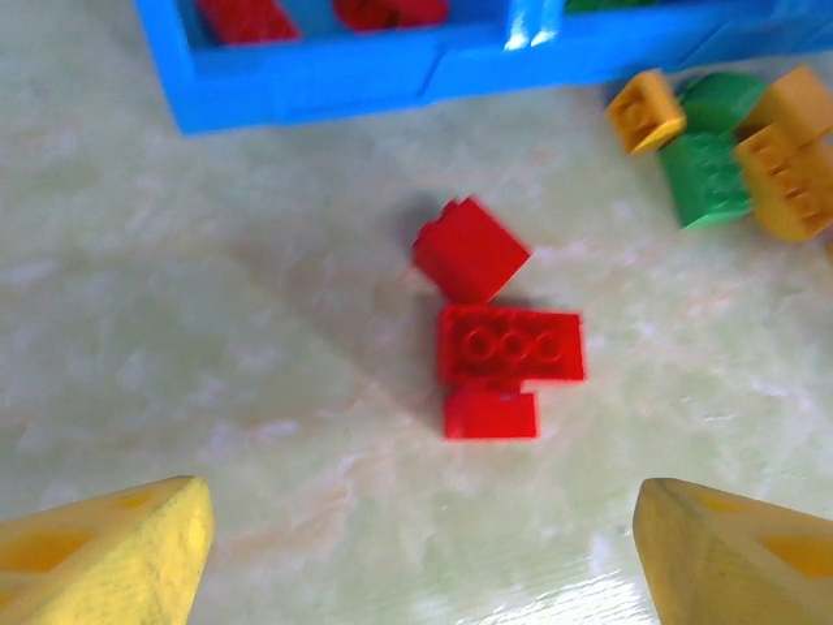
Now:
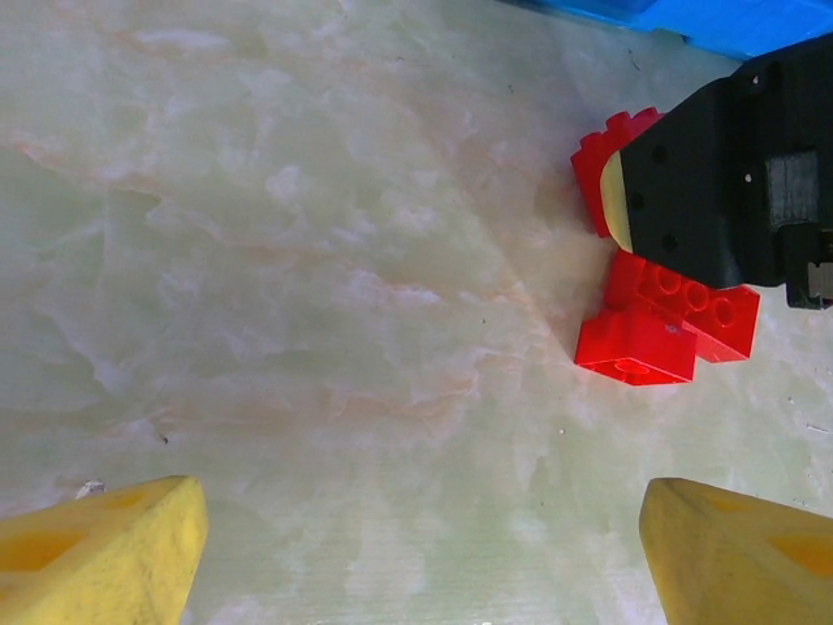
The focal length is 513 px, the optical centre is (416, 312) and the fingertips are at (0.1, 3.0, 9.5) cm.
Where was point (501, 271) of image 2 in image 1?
[353, 378]
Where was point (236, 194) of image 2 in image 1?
[91, 397]
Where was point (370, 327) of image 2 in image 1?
[238, 473]
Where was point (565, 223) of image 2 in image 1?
[408, 309]
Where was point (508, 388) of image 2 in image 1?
[383, 484]
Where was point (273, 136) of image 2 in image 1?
[113, 333]
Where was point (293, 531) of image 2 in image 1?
out of view
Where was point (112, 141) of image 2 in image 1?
out of view
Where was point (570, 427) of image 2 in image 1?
[453, 500]
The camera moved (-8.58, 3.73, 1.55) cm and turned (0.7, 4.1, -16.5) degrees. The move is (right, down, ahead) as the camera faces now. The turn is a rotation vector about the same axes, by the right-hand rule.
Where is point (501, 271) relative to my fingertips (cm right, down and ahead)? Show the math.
In image 1: (353, 378)
Lens distortion: small
Corrected for the turn = (353, 378) rotated by (-0.7, -4.1, 16.5) degrees = (298, 359)
Shift in x = 298 - 501 = -203 px
Pixels from centre = 298 - 416 = -118 px
Depth = (focal length × move right - pixels from centre × move ahead) / shift = (513 × (-8.58) - (-118) × 1.55) / (-203) = (-4401.54 - (-182.9)) / (-203) = -4218.64 / (-203) = 20.8 cm
Right of the camera = (x - centre x) × depth / focal length = (501 - 416) × 20.8 / 513 = 3.4 cm
Down from the camera = (y - centre y) × depth / focal length = (271 - 312) × 20.8 / 513 = -1.7 cm
From the fingertips = (right, down, depth) - fingertips = (3.4, -1.7, 20.8) - (0.1, 3.0, 9.5) = (3.3, -4.7, 11.3) cm
Would the fingertips close on that exact spot? no
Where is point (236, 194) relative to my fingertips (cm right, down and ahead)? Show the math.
In image 1: (91, 397)
Lens distortion: small
Corrected for the turn = (91, 397) rotated by (-0.7, -4.1, 16.5) degrees = (25, 302)
Shift in x = 25 - 236 = -211 px
Pixels from centre = 25 - 416 = -391 px
Depth = (focal length × move right - pixels from centre × move ahead) / shift = (513 × (-8.58) - (-391) × 1.55) / (-211) = (-4401.54 - (-606.05)) / (-211) = -3795.49 / (-211) = 18.0 cm
Right of the camera = (x - centre x) × depth / focal length = (236 - 416) × 18.0 / 513 = -6.3 cm
Down from the camera = (y - centre y) × depth / focal length = (194 - 312) × 18.0 / 513 = -4.1 cm
From the fingertips = (right, down, depth) - fingertips = (-6.3, -4.1, 18.0) - (0.1, 3.0, 9.5) = (-6.4, -7.1, 8.5) cm
Would the fingertips close on that exact spot? no
